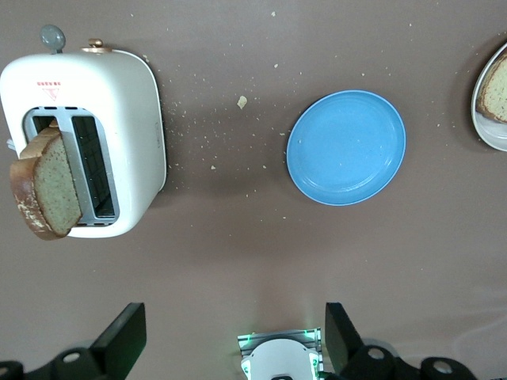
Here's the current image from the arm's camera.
Prompt: Distance the end effector must still advance to draw level with the slice at (43, 188)?
A: 14.6 centimeters B: 30.0 centimeters C: 61.6 centimeters D: 126.6 centimeters
Response: A

Prompt: Quick one: gripper-relative move to the plate at (345, 150), all three components?
A: right: 16.2 centimeters, down: 10.4 centimeters, forward: 36.8 centimeters B: right: 16.2 centimeters, up: 10.4 centimeters, forward: 36.8 centimeters C: left: 16.2 centimeters, up: 10.4 centimeters, forward: 36.8 centimeters D: left: 16.2 centimeters, down: 10.4 centimeters, forward: 36.8 centimeters
Response: B

Prompt: What's the planar correction from the current tool axis to the toaster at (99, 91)?
A: right: 15.6 centimeters, down: 15.6 centimeters B: left: 15.6 centimeters, up: 15.6 centimeters C: left: 15.6 centimeters, down: 15.6 centimeters D: right: 15.6 centimeters, up: 15.6 centimeters
Response: B

Prompt: What's the depth of the toaster in this frame?
A: 22.6 centimeters B: 32.3 centimeters
Response: B

Prompt: Sideways and up-down adjustment to point the claw at the slice at (43, 188)?
A: left: 20.4 centimeters, up: 5.5 centimeters B: right: 20.4 centimeters, down: 5.5 centimeters C: left: 20.4 centimeters, down: 5.5 centimeters D: right: 20.4 centimeters, up: 5.5 centimeters
Response: A

